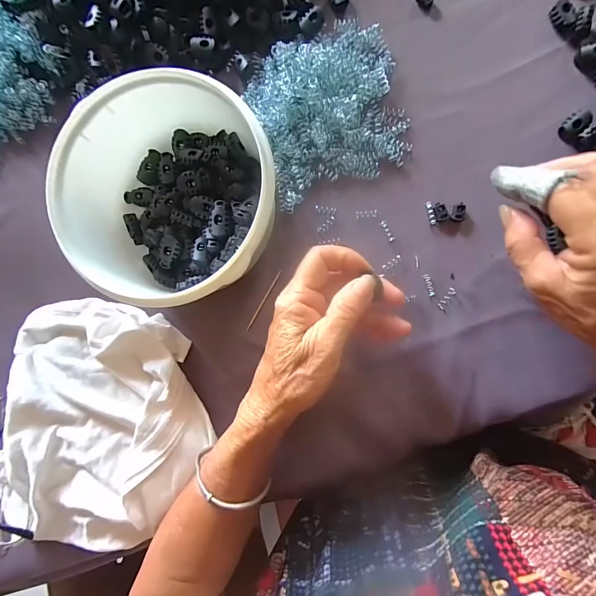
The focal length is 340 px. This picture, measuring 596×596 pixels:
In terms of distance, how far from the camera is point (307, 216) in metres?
0.293

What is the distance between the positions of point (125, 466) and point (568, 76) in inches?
18.87

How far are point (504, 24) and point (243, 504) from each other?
0.426 meters

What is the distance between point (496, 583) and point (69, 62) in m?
0.493

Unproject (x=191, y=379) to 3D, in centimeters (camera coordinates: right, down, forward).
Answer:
(-9.5, 7.3, 30.0)

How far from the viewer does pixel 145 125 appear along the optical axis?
11.48 inches

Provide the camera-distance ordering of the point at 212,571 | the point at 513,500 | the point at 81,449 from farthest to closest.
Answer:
the point at 81,449 > the point at 212,571 > the point at 513,500

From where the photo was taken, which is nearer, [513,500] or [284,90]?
[513,500]

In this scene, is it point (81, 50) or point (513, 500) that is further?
point (81, 50)

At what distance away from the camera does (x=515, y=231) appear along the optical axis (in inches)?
8.73

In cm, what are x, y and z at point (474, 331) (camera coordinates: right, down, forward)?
(14.4, 2.7, 27.4)

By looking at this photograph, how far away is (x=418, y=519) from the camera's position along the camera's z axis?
257 mm

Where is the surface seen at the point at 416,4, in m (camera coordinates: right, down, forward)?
(0.101, -0.249, 0.285)

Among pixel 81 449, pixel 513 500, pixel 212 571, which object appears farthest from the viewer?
pixel 81 449

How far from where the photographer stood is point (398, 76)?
0.286 metres

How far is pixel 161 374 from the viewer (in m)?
0.276

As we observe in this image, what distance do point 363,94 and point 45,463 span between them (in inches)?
16.07

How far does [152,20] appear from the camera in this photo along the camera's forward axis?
282 mm

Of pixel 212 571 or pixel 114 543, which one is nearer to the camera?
pixel 212 571

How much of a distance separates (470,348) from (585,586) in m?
0.148

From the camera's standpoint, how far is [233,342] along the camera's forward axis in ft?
0.991

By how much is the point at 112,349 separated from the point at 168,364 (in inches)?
1.85

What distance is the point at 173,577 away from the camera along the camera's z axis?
0.806 ft
